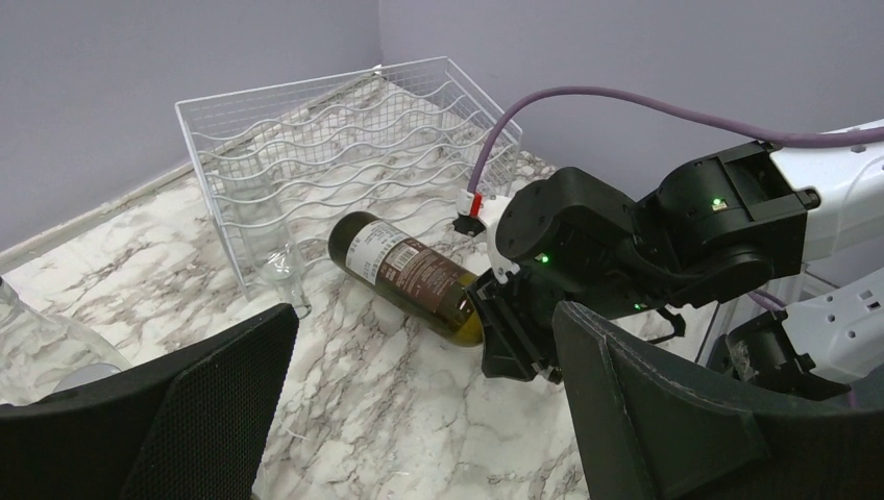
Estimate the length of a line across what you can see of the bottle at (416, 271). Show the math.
Physical size ≈ 6.8 cm
Edge pixels: (394, 304), (431, 249)
Apparent size = √((431 - 394)² + (304 - 249)²) = 66 px
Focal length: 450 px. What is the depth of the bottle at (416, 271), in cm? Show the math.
Depth = focal length · physical size / apparent size = 450 · 6.8 / 66 = 46.4 cm
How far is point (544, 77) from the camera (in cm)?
73.1
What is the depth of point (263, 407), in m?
0.121
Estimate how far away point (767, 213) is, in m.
0.244
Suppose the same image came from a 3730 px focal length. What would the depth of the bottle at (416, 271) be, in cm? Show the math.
Depth = focal length · physical size / apparent size = 3730 · 6.8 / 66 = 384.3 cm
